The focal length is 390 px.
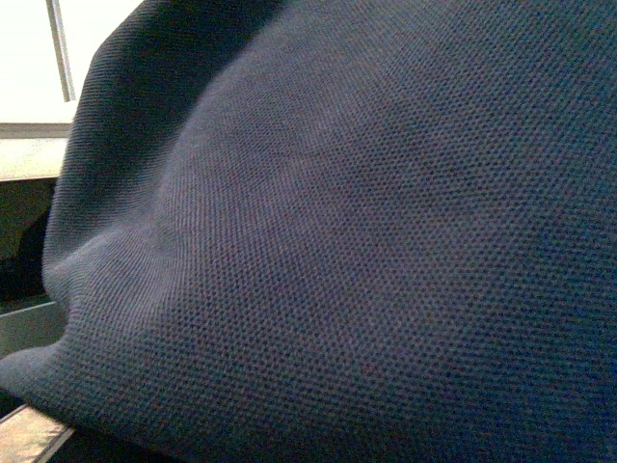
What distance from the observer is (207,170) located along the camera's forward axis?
7.4 centimetres

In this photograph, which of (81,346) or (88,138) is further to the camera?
(88,138)

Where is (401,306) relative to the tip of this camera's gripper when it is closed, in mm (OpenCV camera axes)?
(4, -8, -43)

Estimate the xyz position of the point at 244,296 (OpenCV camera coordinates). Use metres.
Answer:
(-0.010, 0.009, 0.061)

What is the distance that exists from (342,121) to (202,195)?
29mm

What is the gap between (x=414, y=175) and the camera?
62mm

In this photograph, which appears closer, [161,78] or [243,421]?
[243,421]

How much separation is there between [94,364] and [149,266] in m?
0.018

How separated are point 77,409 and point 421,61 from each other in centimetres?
7.9

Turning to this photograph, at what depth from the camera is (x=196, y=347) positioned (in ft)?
0.196

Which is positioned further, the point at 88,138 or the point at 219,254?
the point at 88,138

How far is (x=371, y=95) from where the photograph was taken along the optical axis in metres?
0.065

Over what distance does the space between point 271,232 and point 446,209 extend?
2.8 cm

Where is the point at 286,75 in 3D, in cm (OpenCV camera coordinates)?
(-0.4, -3.2, 7.7)

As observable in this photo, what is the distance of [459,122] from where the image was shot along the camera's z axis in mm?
60

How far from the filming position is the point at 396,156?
0.062 meters

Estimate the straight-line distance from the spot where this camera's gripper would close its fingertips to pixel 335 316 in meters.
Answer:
0.044

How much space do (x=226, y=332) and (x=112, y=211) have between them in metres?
0.046

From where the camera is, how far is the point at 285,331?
5.9 cm

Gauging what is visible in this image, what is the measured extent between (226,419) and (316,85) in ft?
0.198

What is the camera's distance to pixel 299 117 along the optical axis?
2.85 inches

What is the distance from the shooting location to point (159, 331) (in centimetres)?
6.1

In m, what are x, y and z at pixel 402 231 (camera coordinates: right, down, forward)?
(0.015, -0.001, 0.062)
